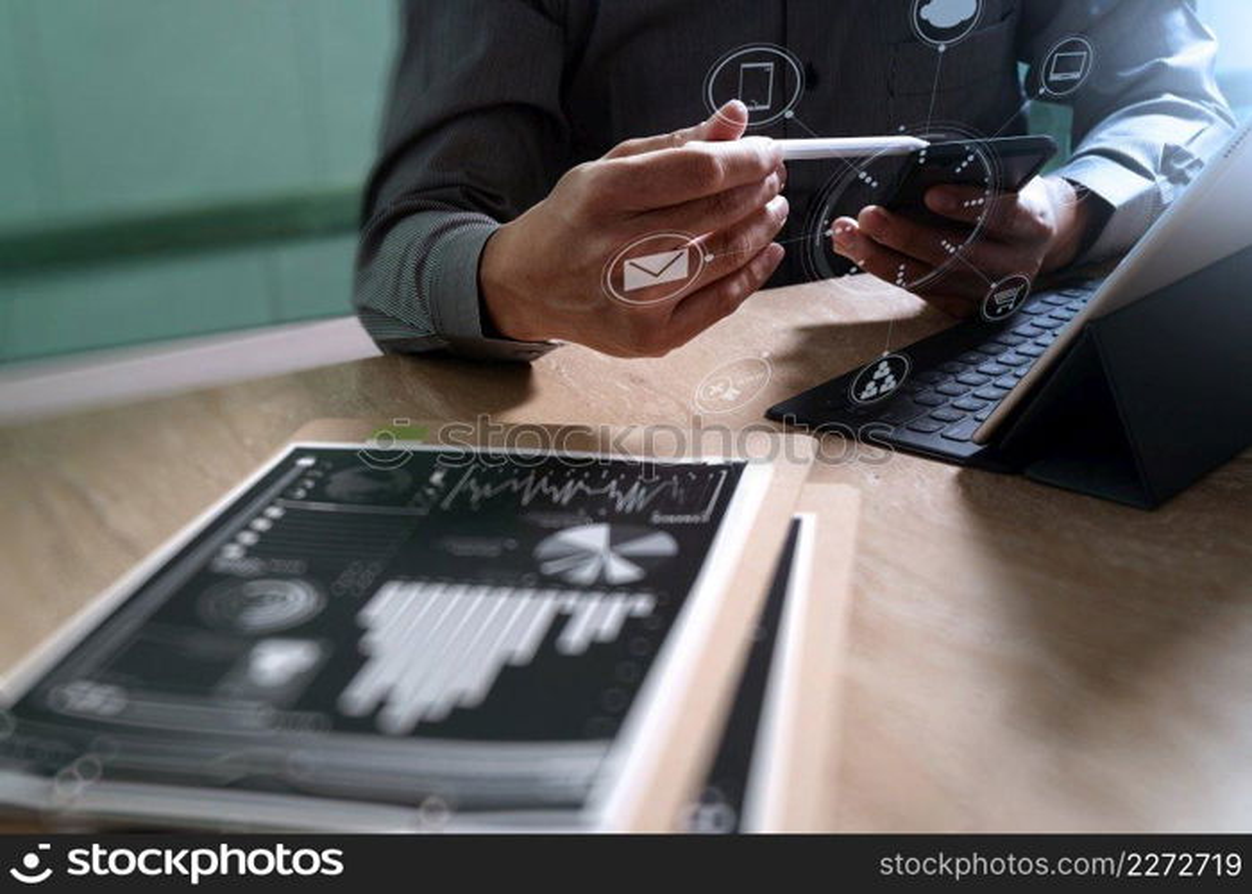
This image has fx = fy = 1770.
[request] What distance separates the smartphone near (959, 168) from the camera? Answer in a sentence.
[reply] The camera sees the smartphone near (959, 168) at a depth of 1161 mm.
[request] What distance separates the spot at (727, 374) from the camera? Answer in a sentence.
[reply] The camera sees the spot at (727, 374) at a depth of 1201 mm.
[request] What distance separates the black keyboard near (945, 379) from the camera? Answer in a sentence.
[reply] The camera sees the black keyboard near (945, 379) at a depth of 1185 mm.
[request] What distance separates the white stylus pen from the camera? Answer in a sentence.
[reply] The camera sees the white stylus pen at a depth of 1102 mm.
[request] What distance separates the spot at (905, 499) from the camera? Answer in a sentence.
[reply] The camera sees the spot at (905, 499) at a depth of 1030 mm.
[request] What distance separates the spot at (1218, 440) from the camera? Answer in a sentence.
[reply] The camera sees the spot at (1218, 440) at a depth of 1066 mm.
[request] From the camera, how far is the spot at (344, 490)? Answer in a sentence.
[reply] The picture puts the spot at (344, 490) at a depth of 1008 mm.
